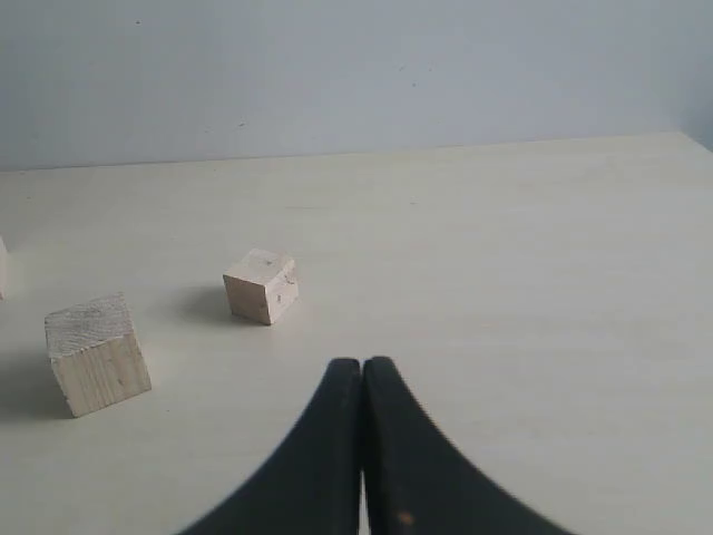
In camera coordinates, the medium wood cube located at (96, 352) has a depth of 33.9 cm.
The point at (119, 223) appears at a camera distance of 56.8 cm.
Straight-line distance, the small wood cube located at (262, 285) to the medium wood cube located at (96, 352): 11.5 cm.
